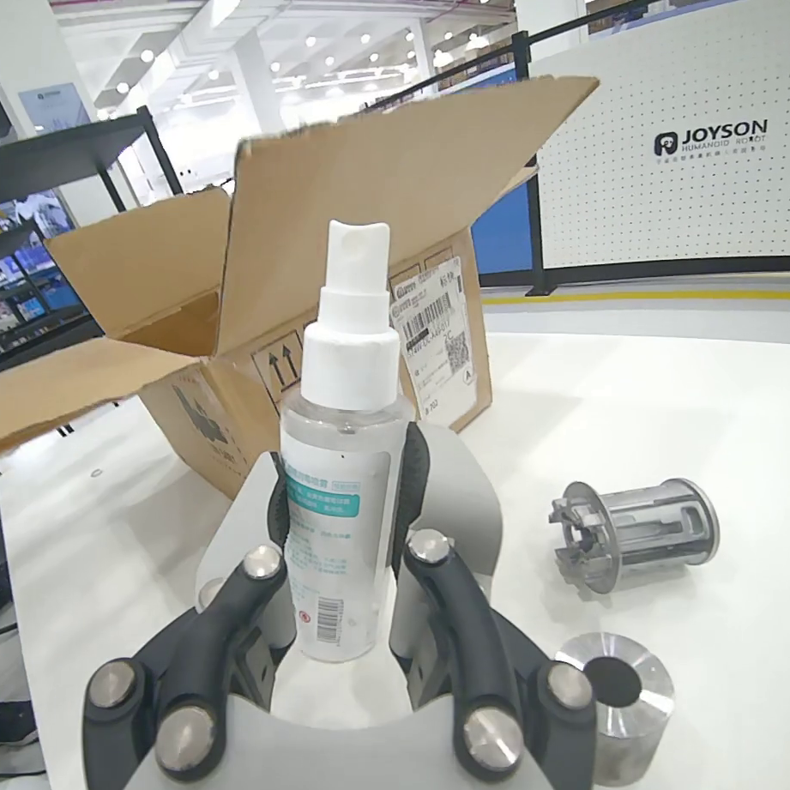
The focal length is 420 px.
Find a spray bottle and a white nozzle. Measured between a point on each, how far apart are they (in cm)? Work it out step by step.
Spray bottle: at (342, 429), depth: about 10.2 cm
White nozzle: at (350, 351), depth: about 9.9 cm
Gap in the image plane: about 1.9 cm
Depth gap = 10.2 - 9.9 = 0.3 cm
Straight-line distance = sqrt(gap in the image plane^2 + depth gap^2) = sqrt(1.9^2 + 0.3^2) = 1.9 cm
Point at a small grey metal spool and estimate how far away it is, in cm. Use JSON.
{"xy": [666, 523], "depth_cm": 19.8}
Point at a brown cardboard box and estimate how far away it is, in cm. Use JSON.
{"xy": [202, 287], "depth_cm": 49.5}
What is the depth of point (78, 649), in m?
0.307
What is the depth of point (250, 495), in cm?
10.9
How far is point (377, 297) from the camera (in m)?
0.099
